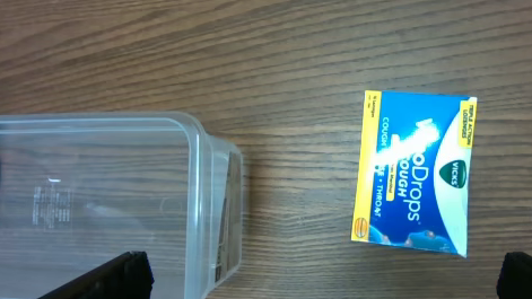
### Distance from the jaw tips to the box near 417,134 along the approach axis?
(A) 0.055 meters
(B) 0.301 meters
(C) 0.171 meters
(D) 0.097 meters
C

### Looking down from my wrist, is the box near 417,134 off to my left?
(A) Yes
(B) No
B

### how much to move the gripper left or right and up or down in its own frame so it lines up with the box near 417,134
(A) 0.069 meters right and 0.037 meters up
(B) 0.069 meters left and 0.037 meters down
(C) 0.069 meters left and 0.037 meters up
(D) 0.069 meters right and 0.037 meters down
D

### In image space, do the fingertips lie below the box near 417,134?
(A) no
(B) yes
B

